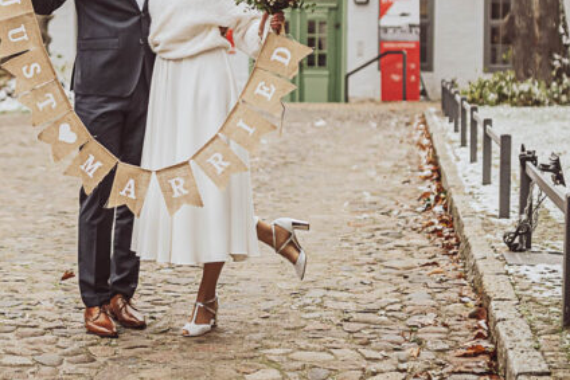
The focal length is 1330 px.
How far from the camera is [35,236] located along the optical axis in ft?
29.8

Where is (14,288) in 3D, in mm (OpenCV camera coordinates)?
(-1476, 540, 7210)

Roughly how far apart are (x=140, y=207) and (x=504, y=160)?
147 inches

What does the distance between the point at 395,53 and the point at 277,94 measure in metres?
21.5

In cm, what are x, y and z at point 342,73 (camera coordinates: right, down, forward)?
(117, -242, 2779)

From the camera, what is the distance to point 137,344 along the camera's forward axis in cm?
595

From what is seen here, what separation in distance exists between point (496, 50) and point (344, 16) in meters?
3.13

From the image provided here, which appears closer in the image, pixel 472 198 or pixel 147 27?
pixel 147 27

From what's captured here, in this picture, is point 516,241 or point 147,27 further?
point 516,241

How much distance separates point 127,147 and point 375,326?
57.0 inches

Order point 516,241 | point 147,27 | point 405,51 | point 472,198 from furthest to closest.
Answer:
point 405,51
point 472,198
point 516,241
point 147,27

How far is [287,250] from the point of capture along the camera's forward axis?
21.3 feet

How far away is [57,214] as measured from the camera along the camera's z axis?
10.3m

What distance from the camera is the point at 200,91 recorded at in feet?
19.8

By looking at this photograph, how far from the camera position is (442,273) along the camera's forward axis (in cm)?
786

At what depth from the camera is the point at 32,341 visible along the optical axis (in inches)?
233

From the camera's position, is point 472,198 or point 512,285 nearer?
point 512,285

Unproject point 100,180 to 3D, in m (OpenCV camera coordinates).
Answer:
(-0.84, -0.04, 6.03)

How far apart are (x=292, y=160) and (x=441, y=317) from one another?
795 cm

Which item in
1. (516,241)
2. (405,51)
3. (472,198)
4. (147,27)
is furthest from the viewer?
(405,51)

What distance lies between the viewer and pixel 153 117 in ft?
19.9

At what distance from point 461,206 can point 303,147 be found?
6.82 meters

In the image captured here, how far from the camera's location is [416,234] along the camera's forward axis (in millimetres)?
9378
